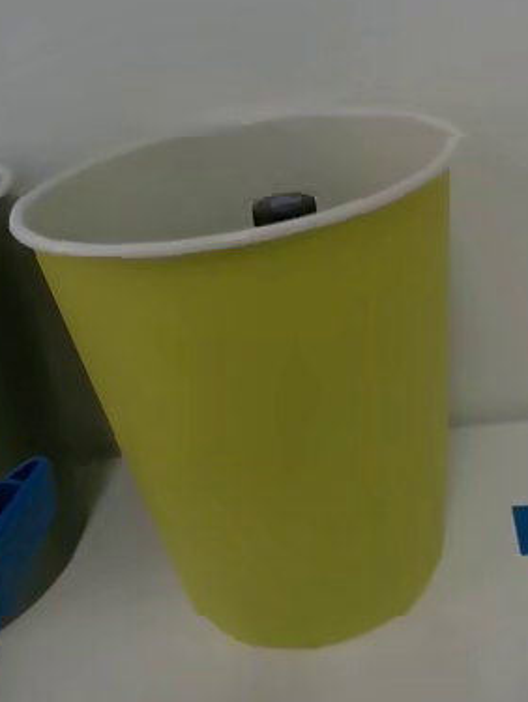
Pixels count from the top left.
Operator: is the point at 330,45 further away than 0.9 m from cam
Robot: No
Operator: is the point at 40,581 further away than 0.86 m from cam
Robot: No
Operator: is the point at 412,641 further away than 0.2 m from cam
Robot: Yes
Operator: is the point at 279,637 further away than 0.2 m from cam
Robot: Yes
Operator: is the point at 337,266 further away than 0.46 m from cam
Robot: No
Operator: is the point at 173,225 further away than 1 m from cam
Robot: No
